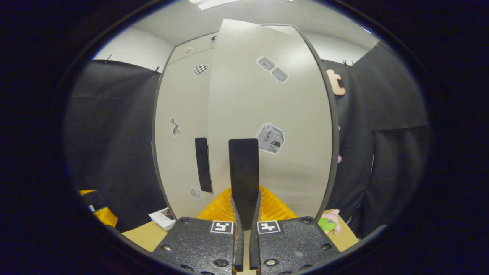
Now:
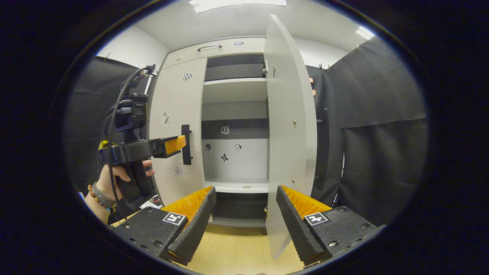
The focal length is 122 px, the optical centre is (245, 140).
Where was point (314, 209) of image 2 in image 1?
on the gripper
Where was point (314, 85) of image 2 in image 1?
[343, 83]
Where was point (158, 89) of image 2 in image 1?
[164, 87]
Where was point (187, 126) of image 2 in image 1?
[203, 139]
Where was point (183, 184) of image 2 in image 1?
[201, 208]
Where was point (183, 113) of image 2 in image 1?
[198, 119]
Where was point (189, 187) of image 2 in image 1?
hidden
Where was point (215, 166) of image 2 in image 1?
hidden
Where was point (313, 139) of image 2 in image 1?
moved
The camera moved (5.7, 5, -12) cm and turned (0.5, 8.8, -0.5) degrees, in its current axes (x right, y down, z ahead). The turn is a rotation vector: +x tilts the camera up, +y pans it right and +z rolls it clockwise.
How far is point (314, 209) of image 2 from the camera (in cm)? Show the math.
Match in image 1: it moves with the camera, so can't triangulate
Estimated depth ≈ 8.0 cm
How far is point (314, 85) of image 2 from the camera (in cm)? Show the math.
Match in image 1: (343, 83)
Lens distortion: too large to triangulate
Estimated depth ≈ 89.7 cm
